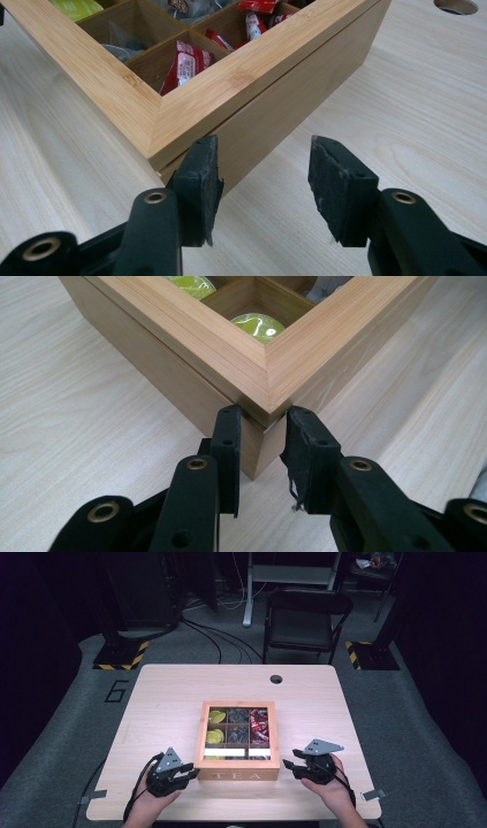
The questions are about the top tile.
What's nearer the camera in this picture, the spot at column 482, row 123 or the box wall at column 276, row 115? the box wall at column 276, row 115
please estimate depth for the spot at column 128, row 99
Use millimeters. ~116mm
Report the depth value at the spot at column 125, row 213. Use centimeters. ~17.4cm
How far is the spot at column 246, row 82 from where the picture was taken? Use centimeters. ~12.1cm
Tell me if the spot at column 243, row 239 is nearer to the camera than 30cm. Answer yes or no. yes
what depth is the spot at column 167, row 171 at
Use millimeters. ~96mm
